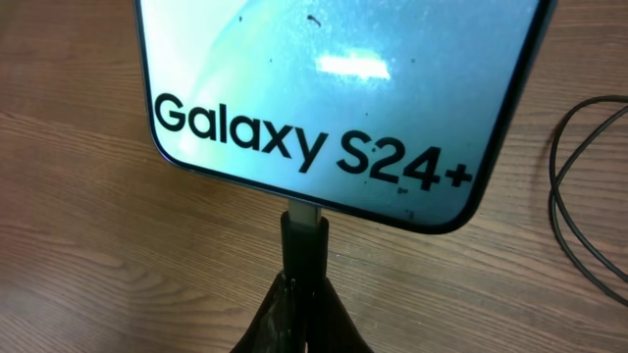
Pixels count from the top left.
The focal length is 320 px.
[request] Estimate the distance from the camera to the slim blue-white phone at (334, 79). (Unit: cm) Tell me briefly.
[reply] Its depth is about 5.8 centimetres.
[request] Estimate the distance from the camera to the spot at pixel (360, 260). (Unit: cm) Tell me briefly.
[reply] Its depth is about 33.8 centimetres.
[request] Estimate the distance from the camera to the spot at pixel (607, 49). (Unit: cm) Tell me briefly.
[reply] Its depth is about 31.9 centimetres.
